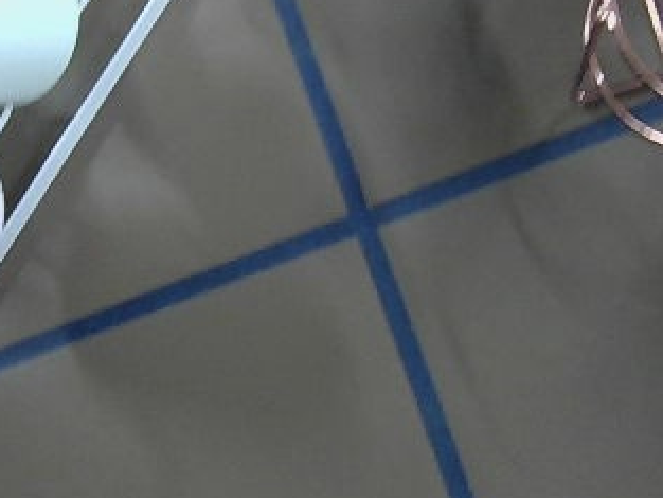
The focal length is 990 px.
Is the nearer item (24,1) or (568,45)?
(24,1)

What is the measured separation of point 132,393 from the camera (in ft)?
1.464

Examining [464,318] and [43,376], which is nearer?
[464,318]

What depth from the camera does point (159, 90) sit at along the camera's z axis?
0.455 meters

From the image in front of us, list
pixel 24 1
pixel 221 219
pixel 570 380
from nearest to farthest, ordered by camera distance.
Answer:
1. pixel 24 1
2. pixel 570 380
3. pixel 221 219

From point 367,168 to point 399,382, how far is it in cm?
9.5

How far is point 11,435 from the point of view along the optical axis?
1.487ft

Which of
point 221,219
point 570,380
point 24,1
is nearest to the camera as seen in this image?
point 24,1

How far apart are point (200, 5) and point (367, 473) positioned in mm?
225

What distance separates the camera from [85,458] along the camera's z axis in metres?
0.447

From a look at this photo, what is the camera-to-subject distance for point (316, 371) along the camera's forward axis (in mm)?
434

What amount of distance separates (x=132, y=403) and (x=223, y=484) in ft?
0.179

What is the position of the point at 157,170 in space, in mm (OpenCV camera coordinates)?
(-80, -36, 453)

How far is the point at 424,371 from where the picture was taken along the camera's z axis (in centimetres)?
42.7

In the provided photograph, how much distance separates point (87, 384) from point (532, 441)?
198 mm

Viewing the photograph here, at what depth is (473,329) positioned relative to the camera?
42.5cm

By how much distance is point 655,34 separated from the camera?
42.1 centimetres

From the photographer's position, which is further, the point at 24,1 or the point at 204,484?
the point at 204,484

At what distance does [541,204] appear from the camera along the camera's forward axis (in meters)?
0.424

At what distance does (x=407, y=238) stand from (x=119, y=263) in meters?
0.132

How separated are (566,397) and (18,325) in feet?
0.814

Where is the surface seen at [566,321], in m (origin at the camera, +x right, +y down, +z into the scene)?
(0.099, 0.030, 0.419)

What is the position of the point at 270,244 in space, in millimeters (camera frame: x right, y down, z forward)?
(-28, -2, 442)
